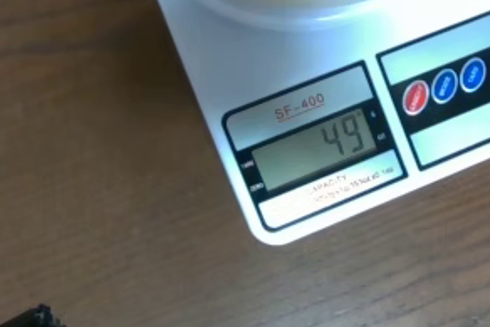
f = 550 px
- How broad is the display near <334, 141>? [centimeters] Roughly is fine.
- About 2 centimeters
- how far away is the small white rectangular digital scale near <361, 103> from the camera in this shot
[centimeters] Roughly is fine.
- About 24 centimeters
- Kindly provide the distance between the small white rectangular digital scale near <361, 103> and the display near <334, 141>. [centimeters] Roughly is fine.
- About 2 centimeters
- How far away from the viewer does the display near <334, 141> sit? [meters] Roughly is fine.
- About 0.24 meters
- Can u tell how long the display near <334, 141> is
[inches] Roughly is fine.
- About 2 inches
